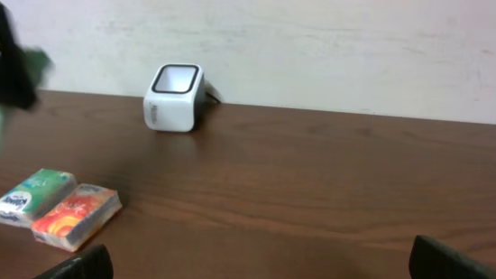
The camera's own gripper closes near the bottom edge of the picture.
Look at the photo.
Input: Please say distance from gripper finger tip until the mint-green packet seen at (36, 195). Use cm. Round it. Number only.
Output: 33
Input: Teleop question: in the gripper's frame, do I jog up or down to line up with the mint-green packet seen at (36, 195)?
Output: down
